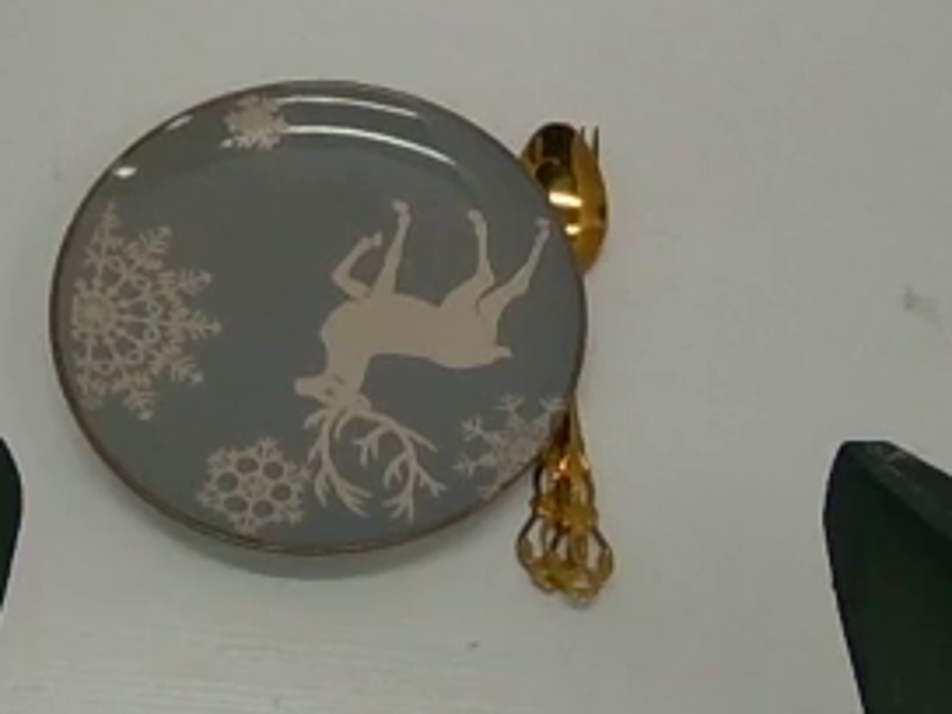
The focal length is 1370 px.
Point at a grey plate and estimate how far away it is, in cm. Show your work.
Position in the image: (320, 306)
Endpoints: (54, 316), (582, 316)
Span in pixels = 582 − 54 = 528 px
Physical span ≈ 20.9 cm
Distance from the camera = focal length × physical span ÷ span in pixels = 1370 × 20.9 ÷ 528 = 54.2 cm
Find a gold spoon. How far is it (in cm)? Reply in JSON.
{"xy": [568, 558], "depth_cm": 52.4}
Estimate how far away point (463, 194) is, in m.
0.584
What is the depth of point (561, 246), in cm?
57.1
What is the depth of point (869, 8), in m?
0.675
